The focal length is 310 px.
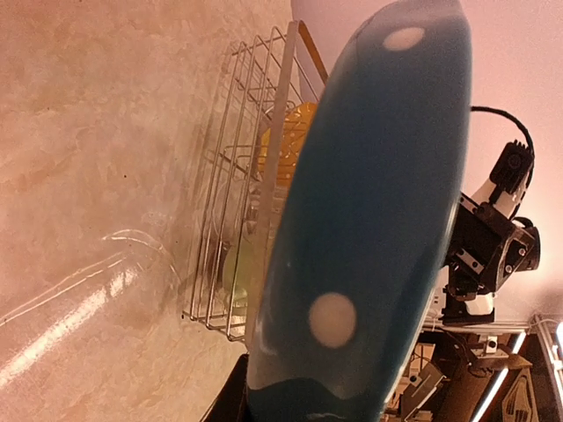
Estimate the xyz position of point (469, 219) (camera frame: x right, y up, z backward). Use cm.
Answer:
(18.4, -0.8, -26.9)

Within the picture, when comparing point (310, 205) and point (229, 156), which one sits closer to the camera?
point (310, 205)

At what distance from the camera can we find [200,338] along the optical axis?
1.222 feet

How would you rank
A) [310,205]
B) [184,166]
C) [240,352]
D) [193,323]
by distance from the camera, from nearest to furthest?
[310,205] < [184,166] < [193,323] < [240,352]

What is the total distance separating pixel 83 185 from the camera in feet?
0.711

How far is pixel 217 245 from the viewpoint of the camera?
407mm

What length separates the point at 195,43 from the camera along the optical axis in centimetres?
33.2

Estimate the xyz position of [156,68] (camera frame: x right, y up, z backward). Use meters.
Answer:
(-0.130, 0.148, -0.279)

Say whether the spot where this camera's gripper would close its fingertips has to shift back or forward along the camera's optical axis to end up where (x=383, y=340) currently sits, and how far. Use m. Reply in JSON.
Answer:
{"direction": "back", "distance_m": 0.046}

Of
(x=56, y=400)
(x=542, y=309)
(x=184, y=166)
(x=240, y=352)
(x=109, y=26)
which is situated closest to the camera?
(x=56, y=400)

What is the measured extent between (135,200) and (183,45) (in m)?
0.188

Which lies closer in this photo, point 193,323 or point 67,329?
point 67,329

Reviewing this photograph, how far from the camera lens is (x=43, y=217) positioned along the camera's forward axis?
183 mm

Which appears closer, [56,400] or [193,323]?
[56,400]

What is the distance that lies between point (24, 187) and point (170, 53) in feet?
0.692

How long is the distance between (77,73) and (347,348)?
0.267 metres

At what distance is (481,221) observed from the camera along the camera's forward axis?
259 mm

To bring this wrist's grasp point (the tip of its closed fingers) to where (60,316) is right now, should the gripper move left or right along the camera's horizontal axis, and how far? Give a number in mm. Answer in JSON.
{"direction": "left", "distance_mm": 178}

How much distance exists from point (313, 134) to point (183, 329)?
34.6 centimetres

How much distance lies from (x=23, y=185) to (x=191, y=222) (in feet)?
0.678

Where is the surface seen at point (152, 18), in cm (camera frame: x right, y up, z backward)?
(-13.5, 20.2, -26.1)

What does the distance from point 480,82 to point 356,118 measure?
0.747 meters

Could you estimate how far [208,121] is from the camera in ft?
1.225

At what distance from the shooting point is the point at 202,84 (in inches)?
13.95

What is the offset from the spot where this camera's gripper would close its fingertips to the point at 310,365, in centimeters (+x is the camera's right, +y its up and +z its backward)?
(0.4, 2.2, 4.0)

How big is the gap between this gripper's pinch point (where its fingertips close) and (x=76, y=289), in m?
0.206

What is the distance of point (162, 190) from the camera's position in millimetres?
307
